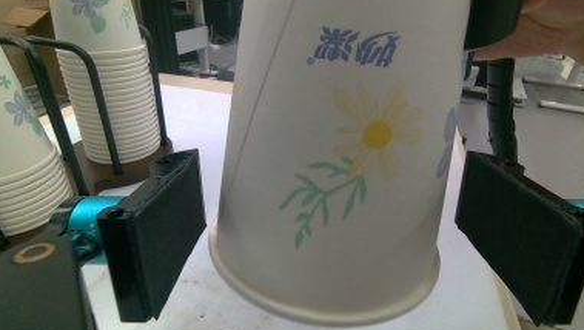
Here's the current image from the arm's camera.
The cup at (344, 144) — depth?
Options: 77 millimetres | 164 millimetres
77 millimetres
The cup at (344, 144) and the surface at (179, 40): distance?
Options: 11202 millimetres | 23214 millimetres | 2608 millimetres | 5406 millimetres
2608 millimetres
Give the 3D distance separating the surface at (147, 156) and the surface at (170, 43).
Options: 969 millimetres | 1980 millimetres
1980 millimetres
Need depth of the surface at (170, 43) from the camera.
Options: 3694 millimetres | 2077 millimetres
2077 millimetres
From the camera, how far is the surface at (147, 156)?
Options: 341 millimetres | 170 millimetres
341 millimetres
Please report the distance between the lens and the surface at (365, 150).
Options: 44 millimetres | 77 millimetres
77 millimetres
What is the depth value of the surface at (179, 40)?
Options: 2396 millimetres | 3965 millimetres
2396 millimetres
